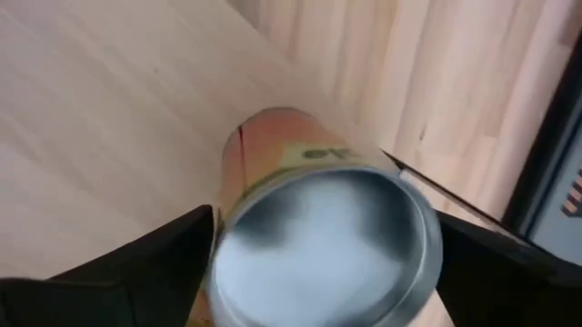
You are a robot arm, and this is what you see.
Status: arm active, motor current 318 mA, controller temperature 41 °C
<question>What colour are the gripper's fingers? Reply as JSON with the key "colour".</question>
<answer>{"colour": "black"}</answer>
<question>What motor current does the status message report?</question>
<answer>318 mA</answer>
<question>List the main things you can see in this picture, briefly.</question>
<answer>Can-like container, gripper fingers, wooden surfaces, dark-edged object at right</answer>
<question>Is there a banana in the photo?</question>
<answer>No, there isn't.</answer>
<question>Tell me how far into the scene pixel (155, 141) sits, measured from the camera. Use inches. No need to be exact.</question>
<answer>6 inches</answer>
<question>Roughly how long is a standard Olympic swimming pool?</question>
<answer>50 metres</answer>
